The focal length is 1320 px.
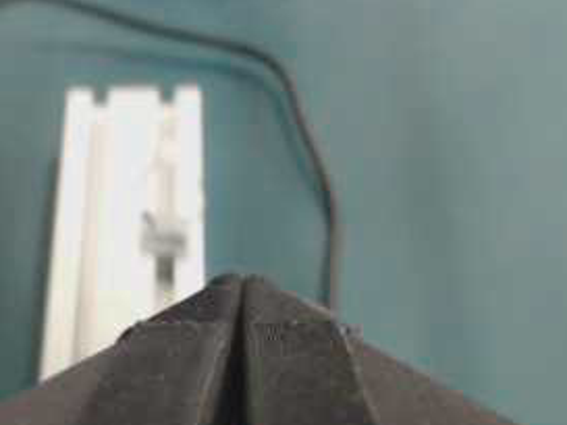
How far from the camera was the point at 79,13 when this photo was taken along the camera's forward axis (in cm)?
65.8

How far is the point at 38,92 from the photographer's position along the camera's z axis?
0.620m

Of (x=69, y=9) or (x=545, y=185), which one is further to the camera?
(x=69, y=9)

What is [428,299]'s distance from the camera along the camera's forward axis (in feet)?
1.756

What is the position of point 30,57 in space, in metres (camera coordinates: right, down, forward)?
(-0.122, -0.075, 0.636)

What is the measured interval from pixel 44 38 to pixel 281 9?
4.63 inches

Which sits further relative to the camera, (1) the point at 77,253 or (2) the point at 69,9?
(2) the point at 69,9

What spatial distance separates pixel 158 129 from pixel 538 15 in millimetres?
217

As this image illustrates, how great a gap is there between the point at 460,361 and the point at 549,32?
0.216 meters

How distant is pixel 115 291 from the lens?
51.8cm

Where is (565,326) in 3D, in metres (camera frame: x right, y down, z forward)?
(0.112, 0.045, 0.525)

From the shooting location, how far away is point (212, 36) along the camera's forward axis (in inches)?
25.30

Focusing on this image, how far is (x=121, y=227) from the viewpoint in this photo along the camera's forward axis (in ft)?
1.774

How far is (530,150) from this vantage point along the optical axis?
1.962ft

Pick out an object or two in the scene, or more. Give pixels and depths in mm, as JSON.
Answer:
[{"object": "rail", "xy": [127, 237], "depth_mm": 537}]

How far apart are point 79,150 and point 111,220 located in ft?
0.148

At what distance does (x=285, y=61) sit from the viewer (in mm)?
636
